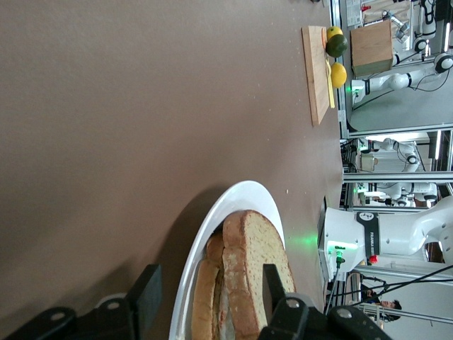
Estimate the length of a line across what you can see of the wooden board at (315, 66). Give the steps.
Actual size ≈ 24.5 cm
Endpoints: (313, 26), (318, 124)
Size in pixels = sqrt((318 - 313)^2 + (124 - 26)^2) = 98 px
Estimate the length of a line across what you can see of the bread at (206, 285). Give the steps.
Actual size ≈ 1.9 cm
Endpoints: (196, 285), (220, 287)
Size in pixels = sqrt((220 - 196)^2 + (287 - 285)^2) = 24 px
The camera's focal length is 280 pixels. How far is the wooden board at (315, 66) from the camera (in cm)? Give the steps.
Depth = focal length * actual size / size in pixels = 280 * 24.5 / 98 = 70.0 cm
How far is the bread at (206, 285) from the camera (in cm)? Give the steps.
Depth = focal length * actual size / size in pixels = 280 * 1.9 / 24 = 22.2 cm
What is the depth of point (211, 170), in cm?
25.4
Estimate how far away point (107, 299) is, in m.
0.116
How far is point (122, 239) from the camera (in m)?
0.161
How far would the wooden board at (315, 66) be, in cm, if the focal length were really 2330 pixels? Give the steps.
Depth = focal length * actual size / size in pixels = 2330 * 24.5 / 98 = 582.5 cm
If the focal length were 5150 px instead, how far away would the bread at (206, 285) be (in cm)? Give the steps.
Depth = focal length * actual size / size in pixels = 5150 * 1.9 / 24 = 407.7 cm
